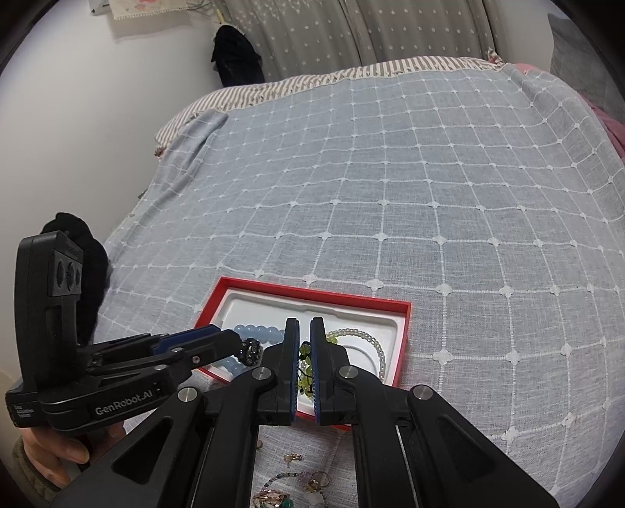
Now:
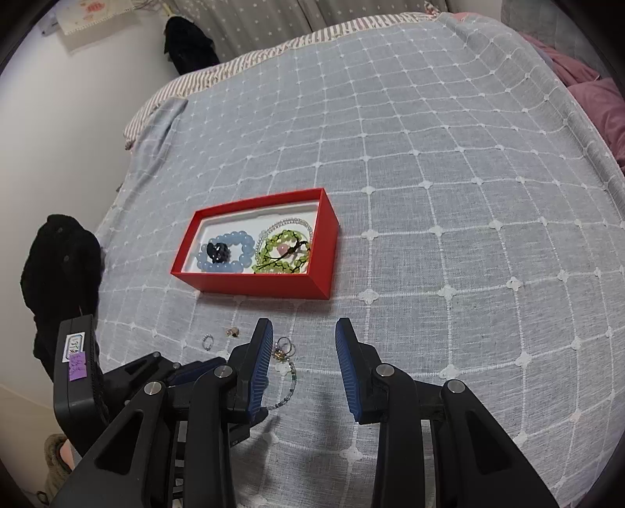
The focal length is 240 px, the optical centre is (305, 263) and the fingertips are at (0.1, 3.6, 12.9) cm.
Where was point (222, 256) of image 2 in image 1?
[253, 360]
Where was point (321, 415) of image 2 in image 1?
out of view
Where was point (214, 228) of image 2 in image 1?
[244, 305]
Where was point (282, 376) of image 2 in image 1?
[312, 505]
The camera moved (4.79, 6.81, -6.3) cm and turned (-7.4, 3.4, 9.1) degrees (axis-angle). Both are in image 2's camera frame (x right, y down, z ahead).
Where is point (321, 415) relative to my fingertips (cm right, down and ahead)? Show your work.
In image 1: out of view, so can't triangulate
Depth ≈ 16.9 cm
Right of the camera ≈ 1.4 cm
Down from the camera ≈ 12.5 cm
Offset = (right, down, depth) - fingertips = (1.4, 12.5, 16.9) - (0.1, 3.6, 12.9) = (1.3, 8.9, 4.0) cm
Between the fingers? no
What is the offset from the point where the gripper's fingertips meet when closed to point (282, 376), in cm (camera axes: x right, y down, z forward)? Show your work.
In image 1: (312, 505)
Lens distortion: too large to triangulate
Depth ≈ 20.2 cm
Right of the camera ≈ -2.0 cm
Down from the camera ≈ 10.3 cm
Offset = (right, down, depth) - fingertips = (-2.0, 10.3, 20.2) - (0.1, 3.6, 12.9) = (-2.1, 6.7, 7.3) cm
Between the fingers? no
